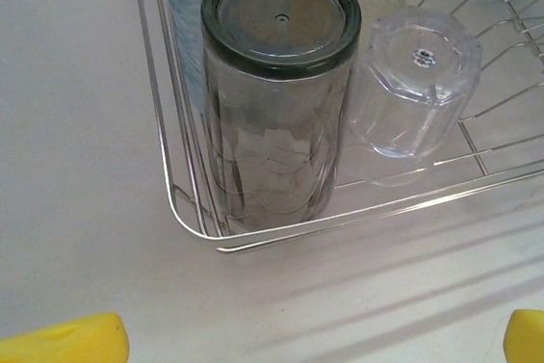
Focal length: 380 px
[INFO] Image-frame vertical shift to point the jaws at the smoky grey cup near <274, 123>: Up
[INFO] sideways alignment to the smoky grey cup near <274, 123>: 1.6 cm to the left
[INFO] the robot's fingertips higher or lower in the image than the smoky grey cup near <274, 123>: Lower
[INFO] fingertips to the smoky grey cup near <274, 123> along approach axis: 7.9 cm
